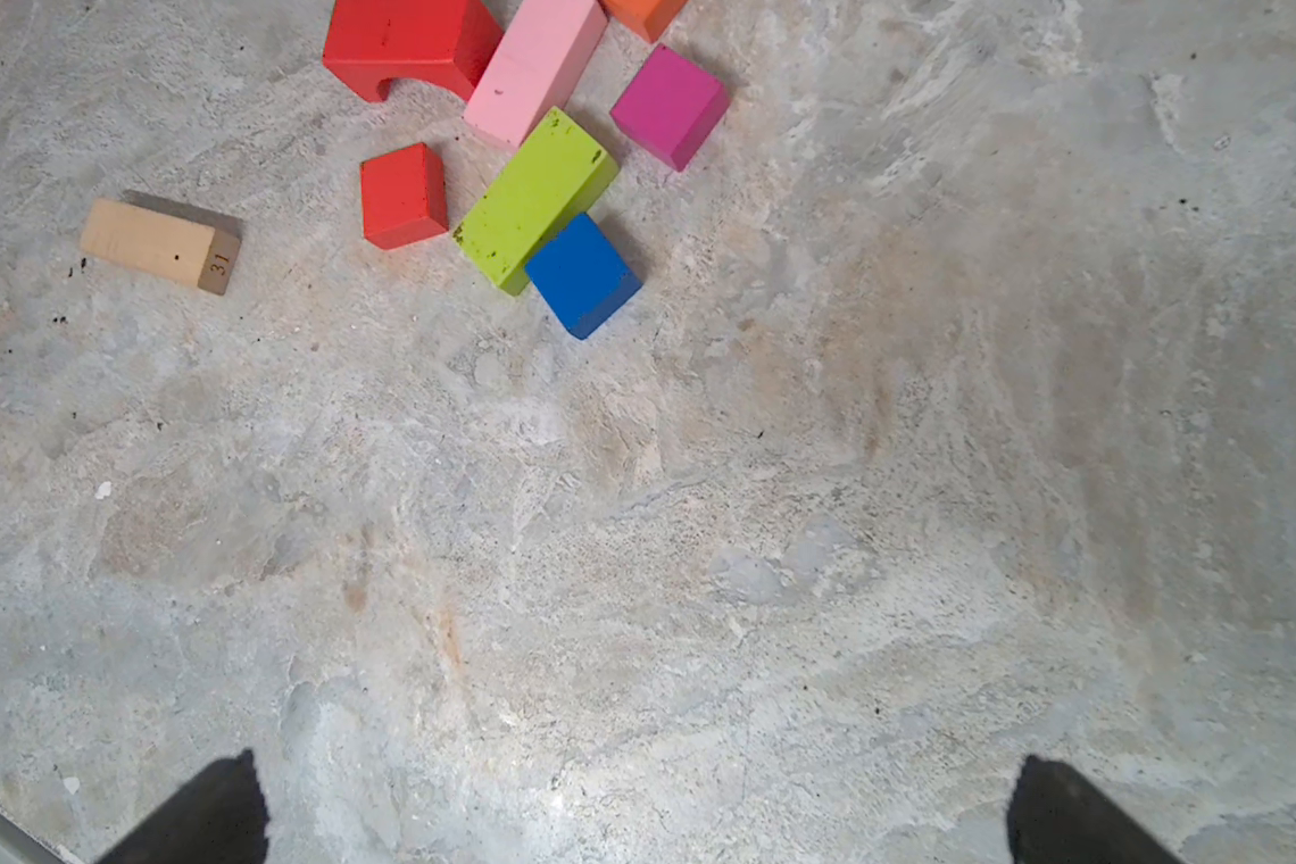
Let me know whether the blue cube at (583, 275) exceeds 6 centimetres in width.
nope

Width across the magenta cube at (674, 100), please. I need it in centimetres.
3.3

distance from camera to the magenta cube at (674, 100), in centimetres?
26.9

